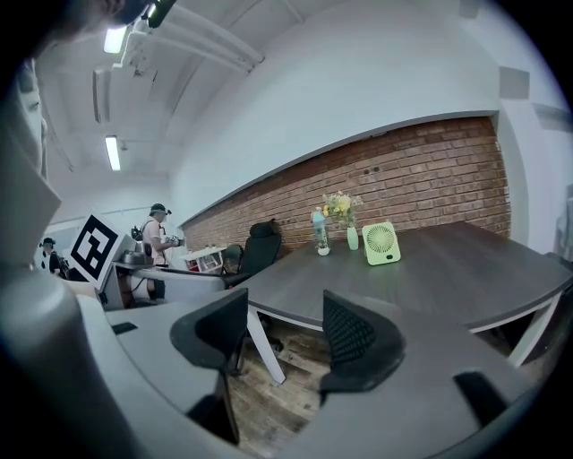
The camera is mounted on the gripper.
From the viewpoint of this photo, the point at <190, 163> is 213 centimetres away.
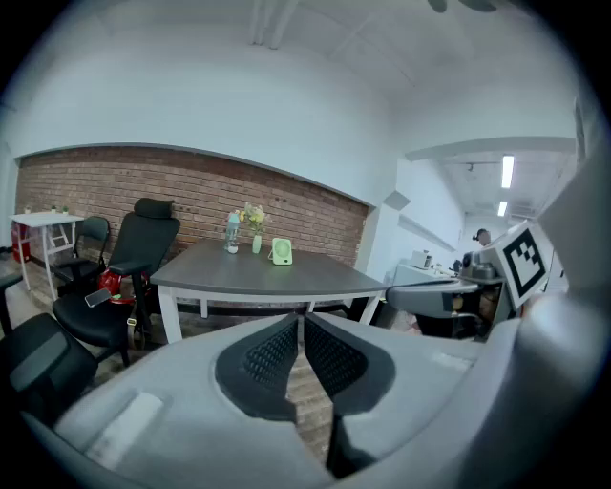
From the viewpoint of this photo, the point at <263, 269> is 71 centimetres away.
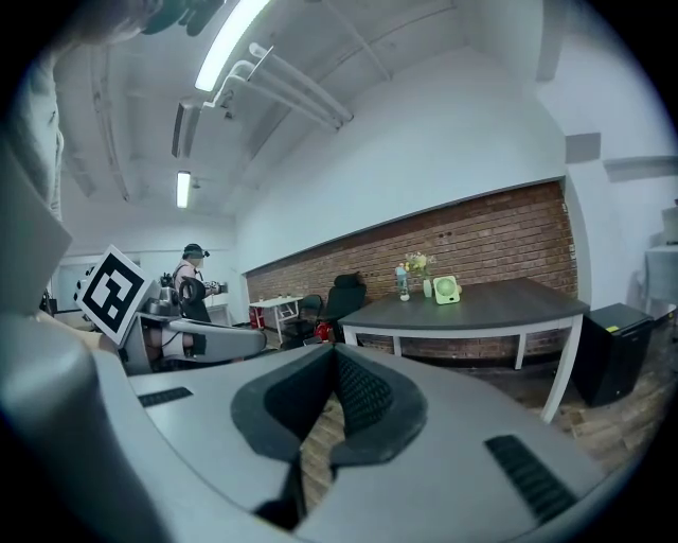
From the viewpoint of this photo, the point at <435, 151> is 102 centimetres away.
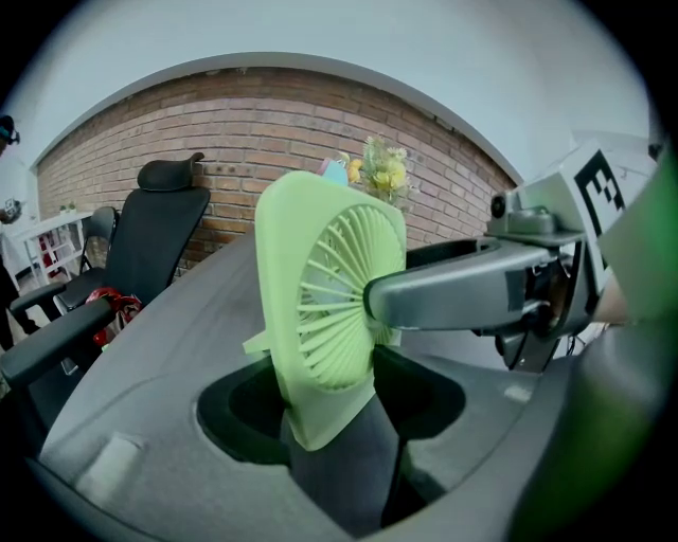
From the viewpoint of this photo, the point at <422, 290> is 6 centimetres away.
